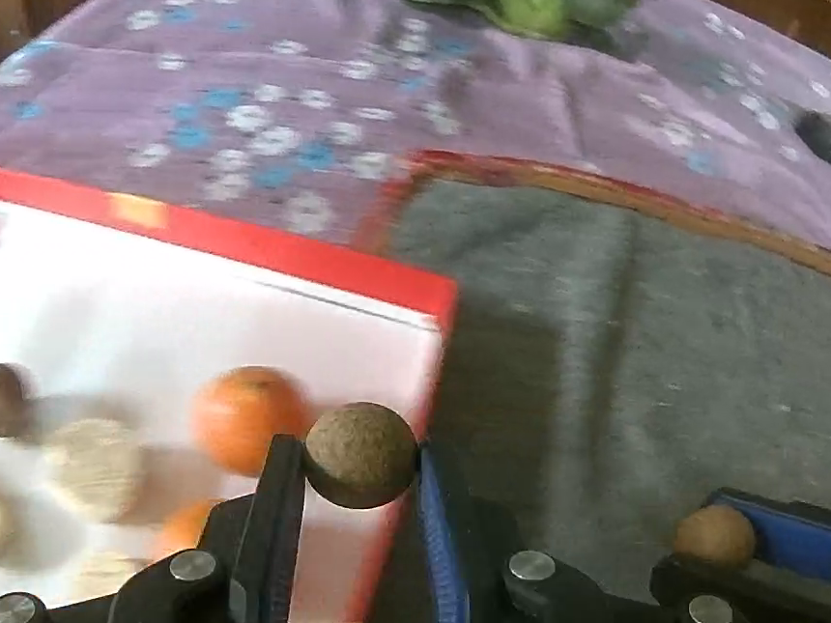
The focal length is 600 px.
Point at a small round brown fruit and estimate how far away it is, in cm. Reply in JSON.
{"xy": [362, 468], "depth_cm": 11.1}
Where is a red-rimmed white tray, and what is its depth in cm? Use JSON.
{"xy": [211, 225], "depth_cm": 22.9}
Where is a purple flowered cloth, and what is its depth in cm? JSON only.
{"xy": [269, 90], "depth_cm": 34.2}
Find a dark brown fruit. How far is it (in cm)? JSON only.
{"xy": [0, 396], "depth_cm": 16.9}
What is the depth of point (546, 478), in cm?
19.3
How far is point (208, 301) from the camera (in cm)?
23.1
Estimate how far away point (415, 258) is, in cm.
25.4
